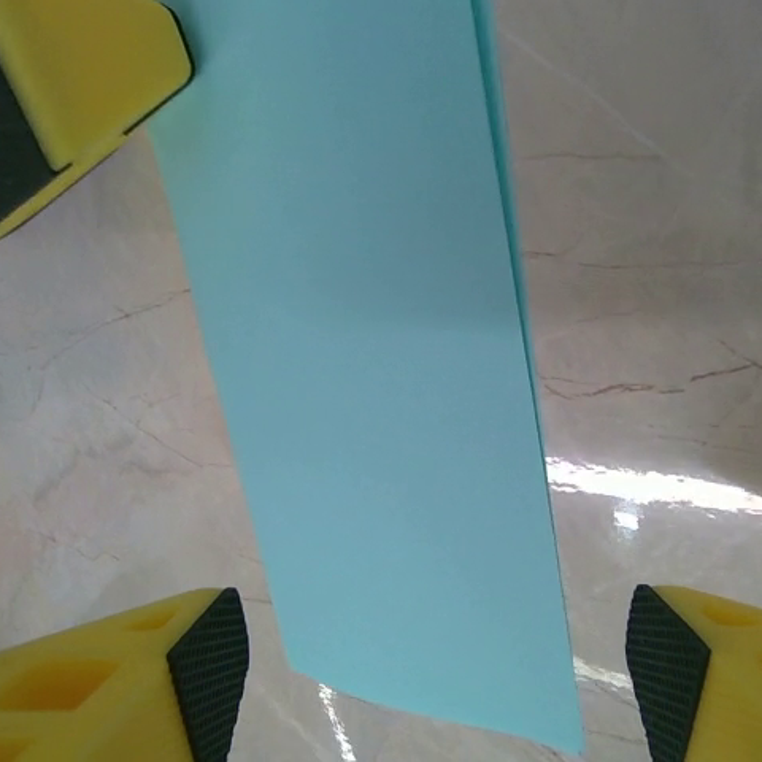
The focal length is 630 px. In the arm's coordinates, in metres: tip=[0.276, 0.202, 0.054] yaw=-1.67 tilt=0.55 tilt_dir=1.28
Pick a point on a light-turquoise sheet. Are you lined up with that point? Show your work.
Light-turquoise sheet: pixel (332, 146)
Going straight down, the gripper lands at: (546, 485)
Gap right in the picture ≈ -0.050 m
Gap up in the picture ≈ 0.066 m
Picture right, in the arm's axes = (cos(yaw), sin(yaw)) = (cos(-1.67), sin(-1.67)) = (-0.099, -0.995)
Picture up, in the arm's axes = (-sin(yaw), cos(yaw)) = (0.995, -0.099)
Move = gap right · picture right + gap up · picture up = -0.050 · (-0.099, -0.995) + 0.066 · (0.995, -0.099) = (0.071, 0.043) m
New position = tip + move = (0.276, 0.202) + (0.071, 0.043) = (0.347, 0.245) m
Distance to move = √(0.071² + 0.043²) = 0.083 m
Lined up (within 0.02 m)? 0.083 ≥ 0.02, so no
